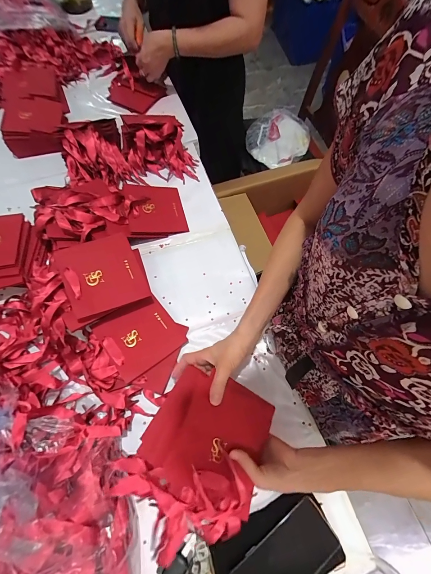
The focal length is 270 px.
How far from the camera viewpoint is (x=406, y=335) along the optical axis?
0.679 feet

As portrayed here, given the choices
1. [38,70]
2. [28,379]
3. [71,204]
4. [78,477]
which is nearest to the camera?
[78,477]

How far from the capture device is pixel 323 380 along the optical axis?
1.359 feet

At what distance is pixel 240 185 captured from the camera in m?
1.005

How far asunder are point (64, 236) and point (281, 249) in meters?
0.451

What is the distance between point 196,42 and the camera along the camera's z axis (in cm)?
73.3

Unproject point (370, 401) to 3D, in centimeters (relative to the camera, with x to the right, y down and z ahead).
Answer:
(16.9, 12.4, 29.2)

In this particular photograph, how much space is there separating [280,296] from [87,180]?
22.48 inches

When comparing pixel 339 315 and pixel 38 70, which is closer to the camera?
pixel 339 315

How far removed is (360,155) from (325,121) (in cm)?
133.7

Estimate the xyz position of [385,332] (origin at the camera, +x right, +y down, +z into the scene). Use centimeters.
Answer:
(14.0, 3.7, 22.1)

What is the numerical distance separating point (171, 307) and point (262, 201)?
0.646 m

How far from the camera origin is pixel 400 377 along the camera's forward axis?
0.224m

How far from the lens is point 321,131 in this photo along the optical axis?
133.2 cm

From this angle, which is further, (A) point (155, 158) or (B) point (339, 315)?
(A) point (155, 158)

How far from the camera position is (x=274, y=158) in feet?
3.866

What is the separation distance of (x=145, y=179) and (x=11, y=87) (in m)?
0.526

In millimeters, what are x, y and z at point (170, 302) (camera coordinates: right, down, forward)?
(-98, 35, 598)

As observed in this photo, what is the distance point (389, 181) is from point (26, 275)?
640mm

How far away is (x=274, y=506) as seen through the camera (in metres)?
0.448

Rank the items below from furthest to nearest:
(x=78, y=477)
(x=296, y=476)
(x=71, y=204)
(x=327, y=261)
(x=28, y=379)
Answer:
1. (x=71, y=204)
2. (x=28, y=379)
3. (x=78, y=477)
4. (x=296, y=476)
5. (x=327, y=261)

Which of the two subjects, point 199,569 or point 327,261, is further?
point 199,569

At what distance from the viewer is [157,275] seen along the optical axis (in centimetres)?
62.4
